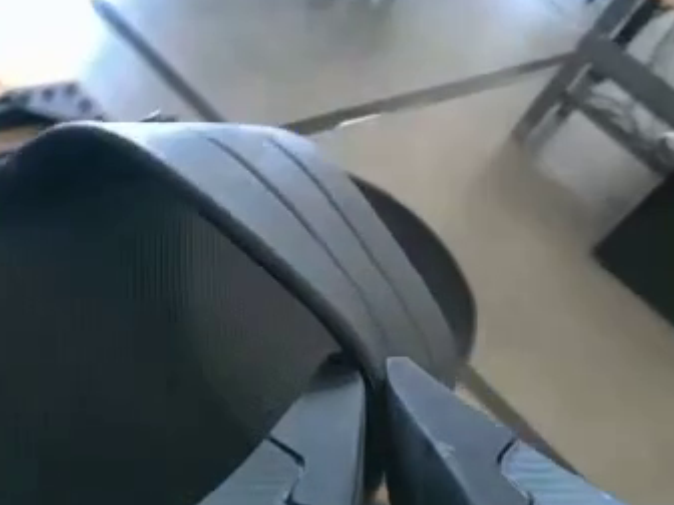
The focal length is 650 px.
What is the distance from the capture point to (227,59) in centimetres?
244.9

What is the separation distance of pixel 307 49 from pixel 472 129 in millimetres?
803

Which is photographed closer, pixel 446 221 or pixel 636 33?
pixel 446 221

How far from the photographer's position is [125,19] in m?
2.340

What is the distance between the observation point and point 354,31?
3.098 m

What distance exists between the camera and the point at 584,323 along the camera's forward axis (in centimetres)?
228.8

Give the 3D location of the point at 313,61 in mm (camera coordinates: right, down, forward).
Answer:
(-96, -791, 2729)

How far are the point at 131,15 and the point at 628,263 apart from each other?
2075 mm

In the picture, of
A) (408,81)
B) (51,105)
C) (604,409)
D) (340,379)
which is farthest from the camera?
(408,81)

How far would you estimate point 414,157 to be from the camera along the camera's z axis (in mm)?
2565

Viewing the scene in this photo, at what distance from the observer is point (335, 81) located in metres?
2.705

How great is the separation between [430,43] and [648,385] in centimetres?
200.7

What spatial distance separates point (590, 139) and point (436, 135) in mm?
1088

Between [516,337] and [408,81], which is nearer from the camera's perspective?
[516,337]

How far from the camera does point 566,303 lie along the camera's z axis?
232.8 cm

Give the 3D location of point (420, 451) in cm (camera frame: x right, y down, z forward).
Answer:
(1.0, 2.4, 7.7)

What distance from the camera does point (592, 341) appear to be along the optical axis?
88.05 inches

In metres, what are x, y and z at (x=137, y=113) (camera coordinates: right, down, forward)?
(-0.610, -0.425, 1.997)

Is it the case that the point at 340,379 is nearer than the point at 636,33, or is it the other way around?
the point at 340,379

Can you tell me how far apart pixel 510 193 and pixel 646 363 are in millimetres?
838

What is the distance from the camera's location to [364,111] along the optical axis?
262.8 centimetres

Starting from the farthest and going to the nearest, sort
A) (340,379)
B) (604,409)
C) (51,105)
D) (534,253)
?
(534,253) → (604,409) → (51,105) → (340,379)

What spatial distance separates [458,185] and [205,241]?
2467mm
